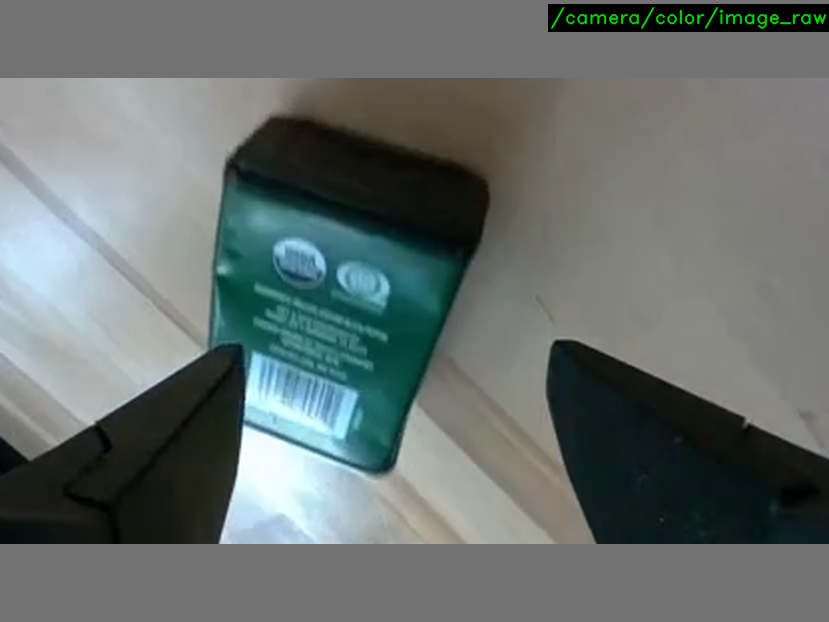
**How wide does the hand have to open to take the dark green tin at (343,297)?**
5.5 cm

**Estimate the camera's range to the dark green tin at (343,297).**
14.9 cm

